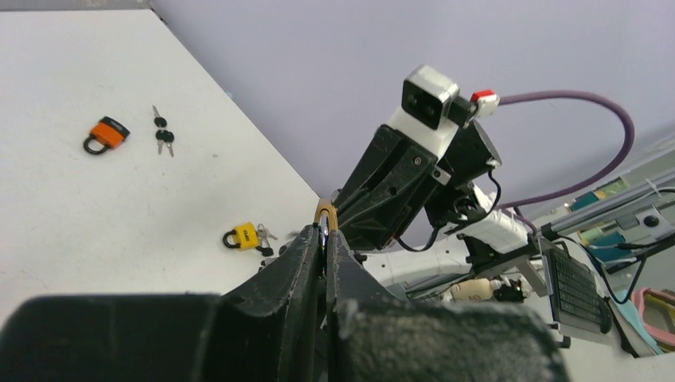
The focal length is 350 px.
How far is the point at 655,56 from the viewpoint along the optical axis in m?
0.643

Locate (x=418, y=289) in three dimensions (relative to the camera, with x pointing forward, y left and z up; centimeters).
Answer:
(96.5, -23.2, -26.3)

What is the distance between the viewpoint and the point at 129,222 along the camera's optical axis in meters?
0.537

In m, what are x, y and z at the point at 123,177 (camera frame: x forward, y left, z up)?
(0.568, 0.352, 0.030)

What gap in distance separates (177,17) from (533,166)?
0.943 metres

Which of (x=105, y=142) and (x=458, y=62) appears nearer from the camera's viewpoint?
(x=105, y=142)

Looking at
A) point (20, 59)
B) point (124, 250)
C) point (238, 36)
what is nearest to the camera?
point (124, 250)

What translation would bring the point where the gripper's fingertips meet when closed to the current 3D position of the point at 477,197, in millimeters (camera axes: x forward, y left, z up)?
(268, -177, 14)

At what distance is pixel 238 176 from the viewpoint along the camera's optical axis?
29.55 inches

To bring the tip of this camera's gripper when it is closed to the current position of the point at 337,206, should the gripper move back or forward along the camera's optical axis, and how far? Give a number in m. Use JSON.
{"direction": "forward", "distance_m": 0.134}

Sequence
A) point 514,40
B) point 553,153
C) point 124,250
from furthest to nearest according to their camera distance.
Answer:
point 553,153 → point 514,40 → point 124,250

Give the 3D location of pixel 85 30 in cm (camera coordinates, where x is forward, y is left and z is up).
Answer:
(66.2, 48.6, 32.0)

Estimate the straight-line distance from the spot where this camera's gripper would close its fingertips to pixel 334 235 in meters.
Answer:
0.018

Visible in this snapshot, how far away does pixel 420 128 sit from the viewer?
0.293 meters

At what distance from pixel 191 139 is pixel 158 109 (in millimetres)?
85

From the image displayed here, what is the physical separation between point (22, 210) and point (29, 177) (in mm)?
52

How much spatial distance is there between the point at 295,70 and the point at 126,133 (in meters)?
0.406

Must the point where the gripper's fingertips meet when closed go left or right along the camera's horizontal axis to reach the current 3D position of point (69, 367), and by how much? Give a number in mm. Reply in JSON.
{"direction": "left", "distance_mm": 18}

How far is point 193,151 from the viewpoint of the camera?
2.288ft

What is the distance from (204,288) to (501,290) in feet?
4.184

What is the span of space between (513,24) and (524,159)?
0.972ft

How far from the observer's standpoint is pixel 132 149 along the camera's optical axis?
23.81 inches

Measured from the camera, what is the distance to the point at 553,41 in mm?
673

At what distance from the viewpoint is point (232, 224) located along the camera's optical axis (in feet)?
2.221

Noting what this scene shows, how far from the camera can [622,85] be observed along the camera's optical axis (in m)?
0.680

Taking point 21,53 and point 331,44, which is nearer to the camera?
point 21,53
